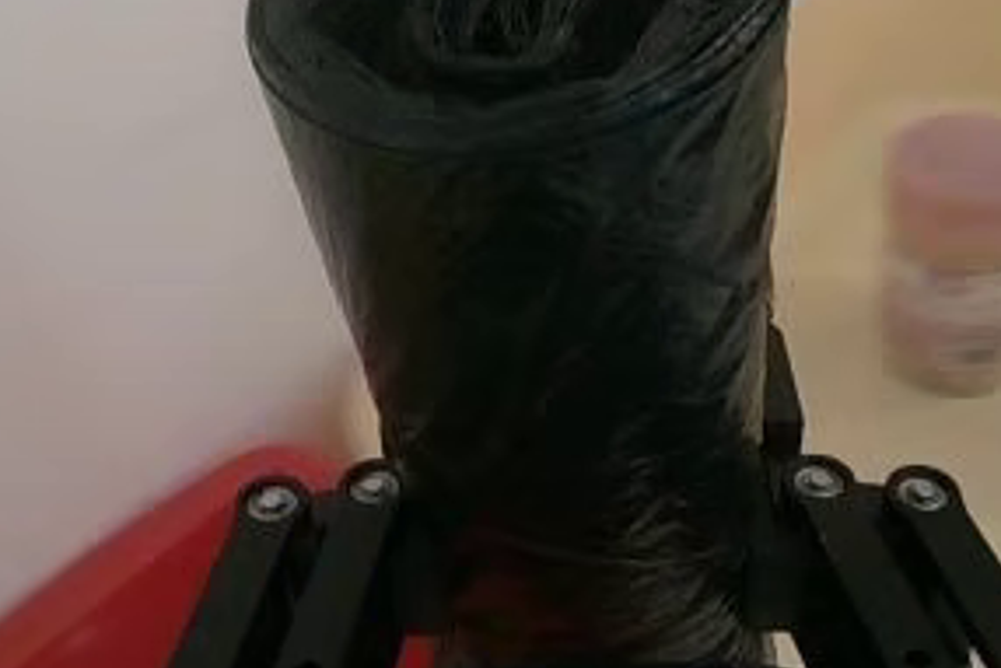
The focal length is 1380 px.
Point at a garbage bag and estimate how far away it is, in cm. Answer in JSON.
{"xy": [551, 236], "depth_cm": 11.1}
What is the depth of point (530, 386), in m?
0.127
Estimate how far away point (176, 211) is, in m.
0.330
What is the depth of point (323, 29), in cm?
11.9
